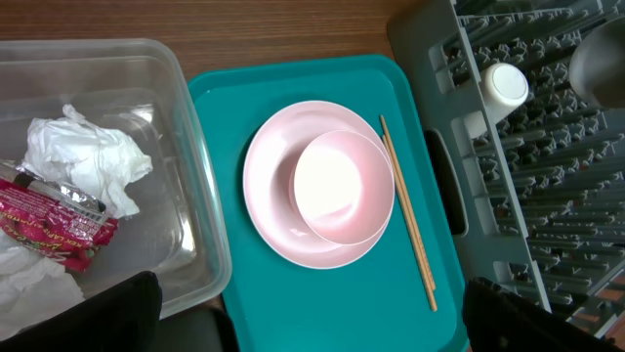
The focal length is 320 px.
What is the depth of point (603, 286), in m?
0.474
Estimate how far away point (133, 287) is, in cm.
8.2
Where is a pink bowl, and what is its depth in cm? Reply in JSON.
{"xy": [344, 182], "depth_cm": 37.8}
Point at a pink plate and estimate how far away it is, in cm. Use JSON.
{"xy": [313, 117], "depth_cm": 36.5}
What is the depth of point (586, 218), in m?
0.495
